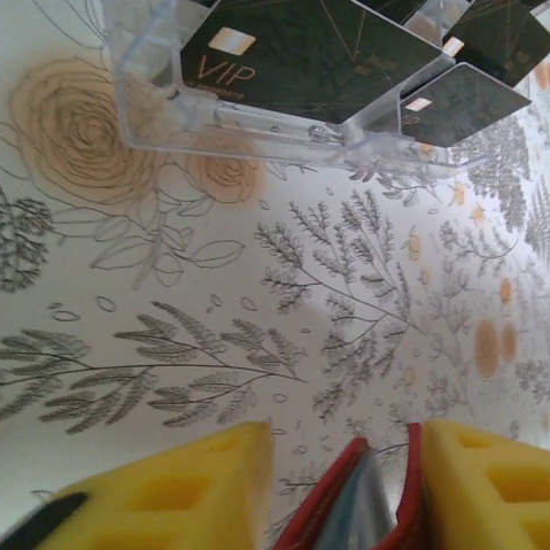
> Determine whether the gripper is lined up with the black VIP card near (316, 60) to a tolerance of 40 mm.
No.
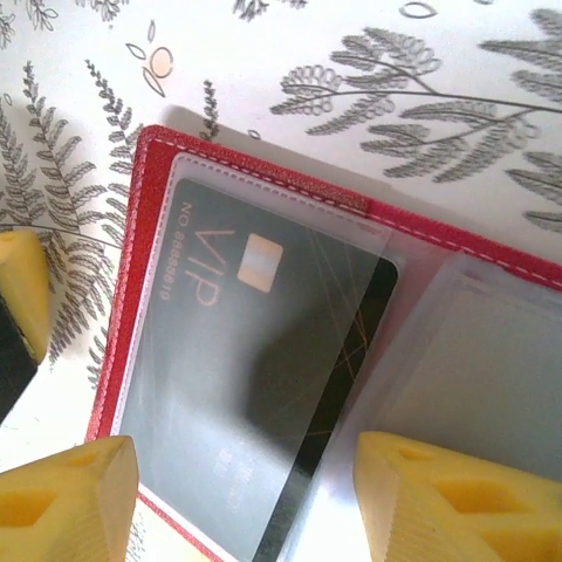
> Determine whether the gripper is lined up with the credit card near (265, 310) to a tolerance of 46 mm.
Yes.
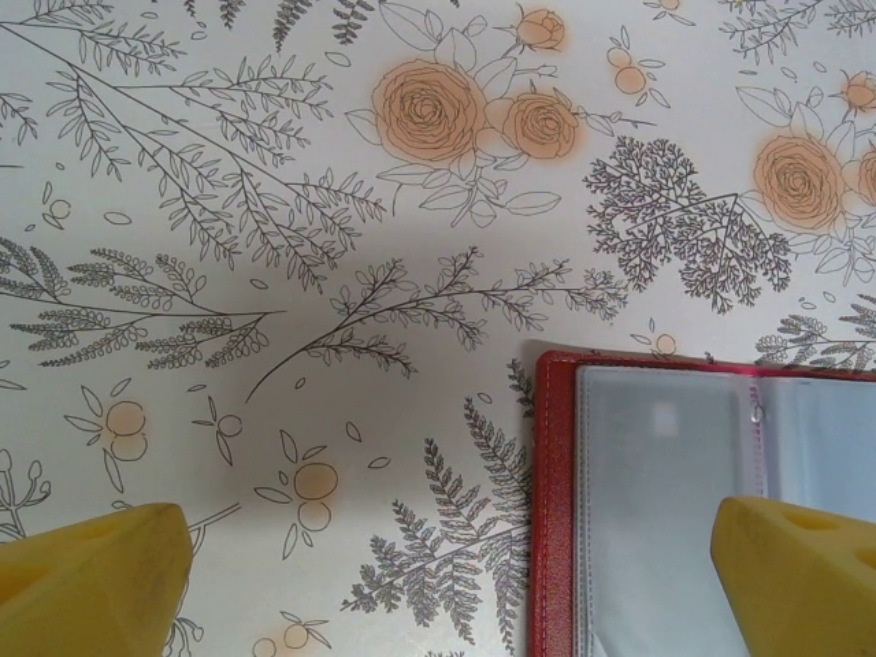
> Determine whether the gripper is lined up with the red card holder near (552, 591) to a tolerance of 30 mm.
No.
